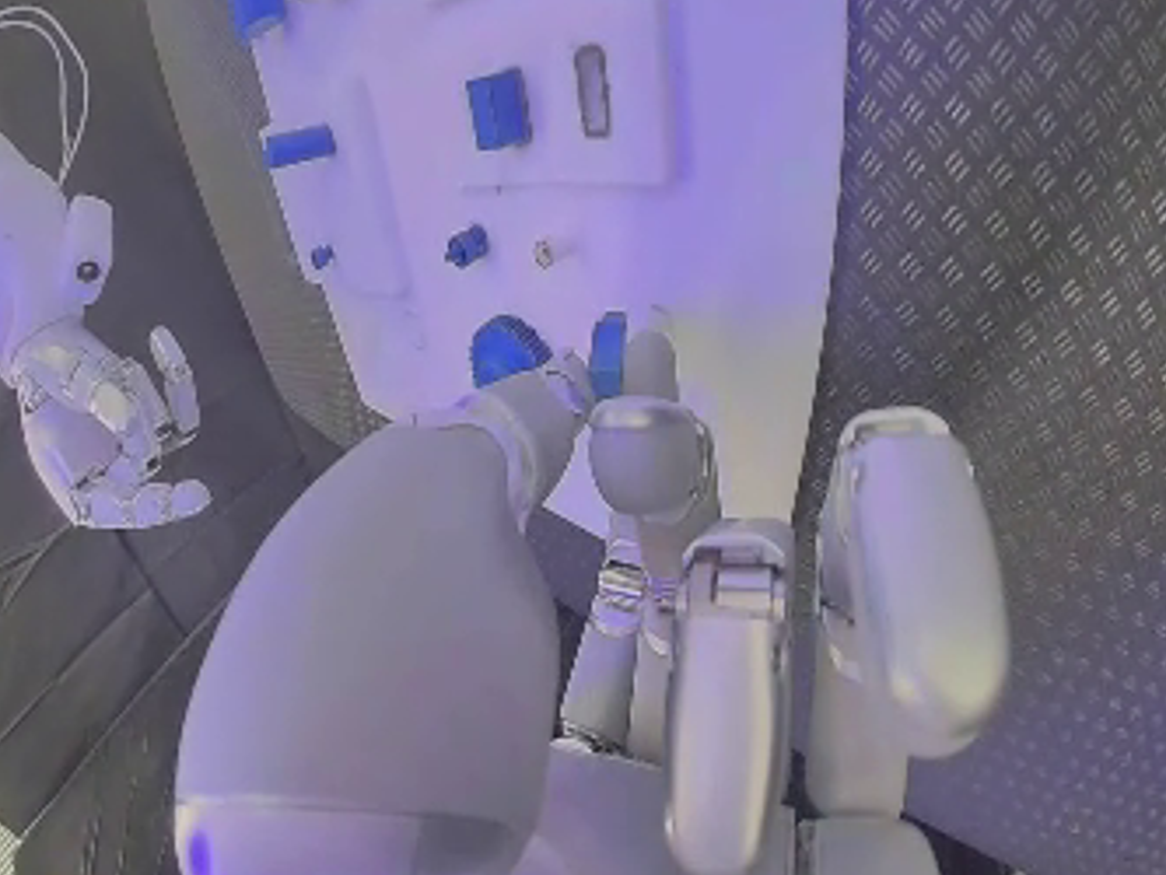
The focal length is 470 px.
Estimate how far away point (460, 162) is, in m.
0.187
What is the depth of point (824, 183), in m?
0.108
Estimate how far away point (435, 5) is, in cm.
15.2
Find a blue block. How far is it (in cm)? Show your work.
Position in the image: (498, 103)
Edges: (494, 76), (505, 145)
Span in the image = sqrt((505 - 494)^2 + (145 - 76)^2) = 70 px
Actual span ≈ 2.0 cm
Distance = focal length * actual span / span in the image = 470 * 2.0 / 70 = 13.4 cm
